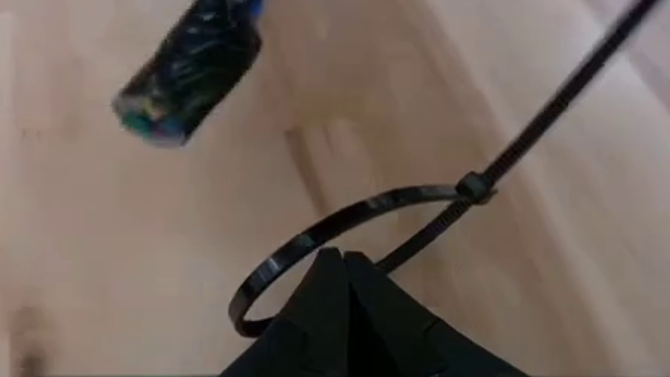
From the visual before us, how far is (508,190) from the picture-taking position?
4.50 inches

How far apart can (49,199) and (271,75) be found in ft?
0.190

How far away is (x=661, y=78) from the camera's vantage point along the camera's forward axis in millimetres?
131

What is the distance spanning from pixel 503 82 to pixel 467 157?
25 mm

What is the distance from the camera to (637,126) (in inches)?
4.84

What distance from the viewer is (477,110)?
122 mm

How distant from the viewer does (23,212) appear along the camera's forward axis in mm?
97

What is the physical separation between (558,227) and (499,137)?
0.024 meters

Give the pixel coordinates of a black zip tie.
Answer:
(331,222)

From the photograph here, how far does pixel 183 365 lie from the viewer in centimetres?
8.6

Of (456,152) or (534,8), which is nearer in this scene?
(456,152)

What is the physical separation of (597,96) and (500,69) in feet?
0.082

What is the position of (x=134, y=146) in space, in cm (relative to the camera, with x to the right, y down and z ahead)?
(-4.5, -0.9, 10.8)

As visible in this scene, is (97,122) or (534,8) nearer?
(97,122)

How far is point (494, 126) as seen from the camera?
120 mm

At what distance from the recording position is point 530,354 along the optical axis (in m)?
0.096

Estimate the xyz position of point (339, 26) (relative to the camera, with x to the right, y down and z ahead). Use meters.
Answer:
(0.001, -0.043, 0.133)
